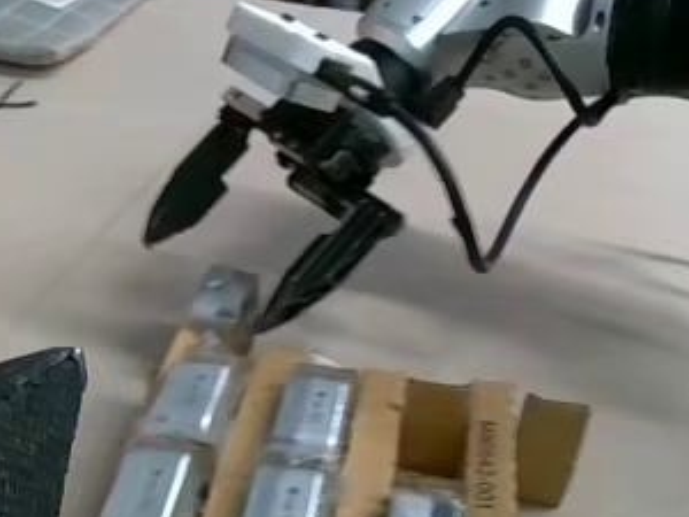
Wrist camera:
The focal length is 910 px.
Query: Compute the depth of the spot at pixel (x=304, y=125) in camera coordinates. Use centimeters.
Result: 38.5cm
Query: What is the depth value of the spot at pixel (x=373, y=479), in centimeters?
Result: 30.7cm
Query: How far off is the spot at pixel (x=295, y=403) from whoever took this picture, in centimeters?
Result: 31.7cm
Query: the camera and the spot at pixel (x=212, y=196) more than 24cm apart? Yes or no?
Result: Yes
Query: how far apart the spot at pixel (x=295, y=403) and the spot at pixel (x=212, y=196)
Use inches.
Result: 5.2in
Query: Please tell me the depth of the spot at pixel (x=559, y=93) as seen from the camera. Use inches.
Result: 16.2in
